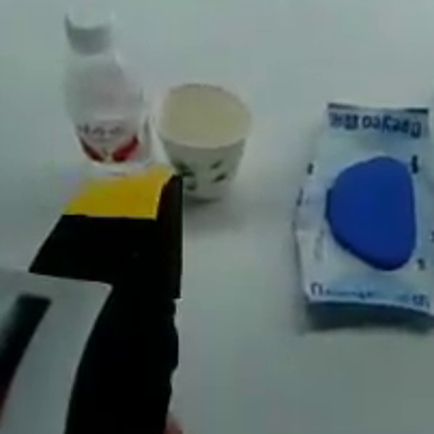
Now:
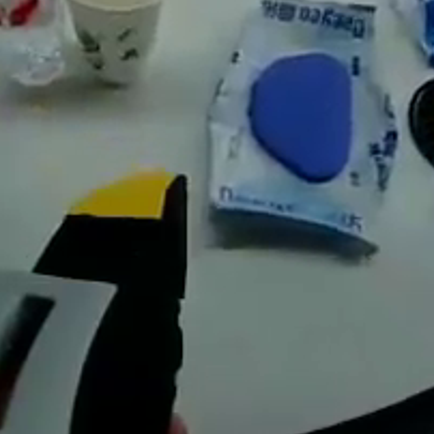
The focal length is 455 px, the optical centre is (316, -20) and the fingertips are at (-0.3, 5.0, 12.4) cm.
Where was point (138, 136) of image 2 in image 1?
[233, 245]
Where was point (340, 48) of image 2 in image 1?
[400, 149]
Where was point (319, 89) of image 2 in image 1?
[384, 188]
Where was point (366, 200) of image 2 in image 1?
[431, 281]
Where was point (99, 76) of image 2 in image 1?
[192, 195]
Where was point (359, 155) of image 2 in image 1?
[424, 243]
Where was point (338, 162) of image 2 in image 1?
[406, 250]
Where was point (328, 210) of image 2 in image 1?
[400, 292]
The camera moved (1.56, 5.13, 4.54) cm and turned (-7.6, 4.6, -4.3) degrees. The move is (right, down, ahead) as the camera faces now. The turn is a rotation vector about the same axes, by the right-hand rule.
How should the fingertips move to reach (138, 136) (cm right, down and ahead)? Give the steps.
Same point in image 1: (233, 245)
Lens distortion: large, but it mostly cancels out here
Without the rotation = (233, 245) rotated by (7.6, -4.6, 4.3) degrees = (184, 166)
Disparity in x = 184 - 138 = 46 px
Pixels from centre = 184 - 316 = -132 px
Depth = (focal length · move right - pixels from centre · move ahead) / disparity = (455 · 1.56 - (-132) · 4.54) / 46 = (709.8 - (-599.28)) / 46 = 1309.08 / 46 = 28.5 cm
Right of the camera ≈ -12.3 cm
Down from the camera ≈ 10.8 cm
From the fingertips = (right, down, depth) - fingertips = (-12.3, 10.8, 28.5) - (-0.3, 5.0, 12.4) = (-12.0, 5.8, 16.1) cm
Between the fingers? no
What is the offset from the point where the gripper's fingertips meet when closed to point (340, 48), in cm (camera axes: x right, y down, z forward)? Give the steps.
Same point in image 1: (400, 149)
Lens distortion: too large to triangulate
Depth ≈ 37.7 cm
Right of the camera = (x - centre x) · depth / focal length = (340 - 316) · 37.7 / 455 = 2.0 cm
Down from the camera = (y - centre y) · depth / focal length = (48 - (-20)) · 37.7 / 455 = 5.6 cm
From the fingertips = (right, down, depth) - fingertips = (2.0, 5.6, 37.7) - (-0.3, 5.0, 12.4) = (2.3, 0.6, 25.3) cm
Between the fingers? no
